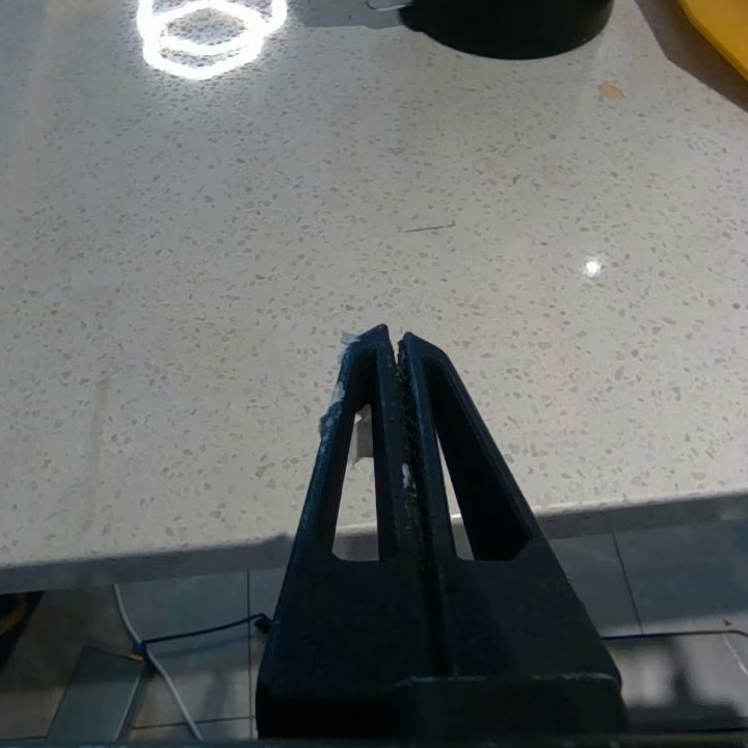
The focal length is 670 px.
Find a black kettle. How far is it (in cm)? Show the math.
Location: (509, 29)
Edge pixels: (412, 29), (600, 29)
Span in pixels = 600 − 412 = 188 px
Real span ≈ 11.7 cm
Distance from the camera = focal length × real span ÷ span in pixels = 670 × 11.7 ÷ 188 = 41.7 cm
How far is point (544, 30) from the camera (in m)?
0.400
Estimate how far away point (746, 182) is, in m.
0.354
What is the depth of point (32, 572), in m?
0.262
